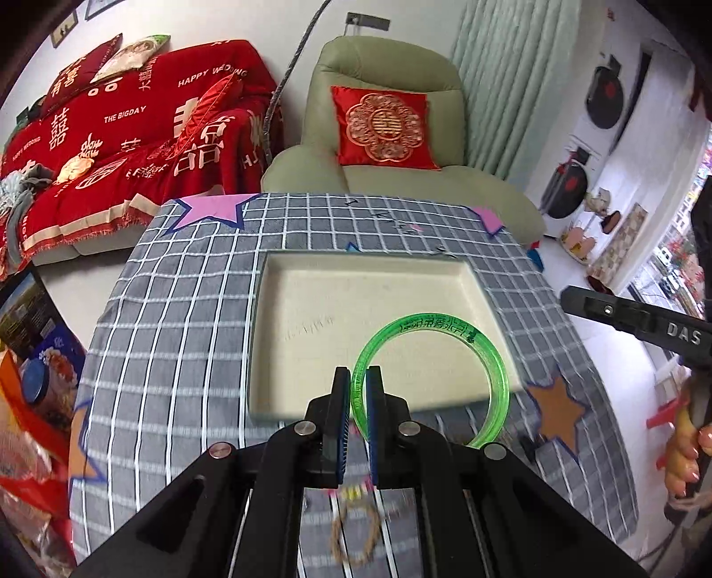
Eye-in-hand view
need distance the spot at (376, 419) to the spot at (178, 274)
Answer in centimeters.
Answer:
36.7
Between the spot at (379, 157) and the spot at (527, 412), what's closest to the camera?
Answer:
spot at (527, 412)
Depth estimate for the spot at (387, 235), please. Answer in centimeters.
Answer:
45.8
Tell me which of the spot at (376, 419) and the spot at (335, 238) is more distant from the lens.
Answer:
spot at (335, 238)
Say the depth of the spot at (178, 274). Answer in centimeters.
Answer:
33.0
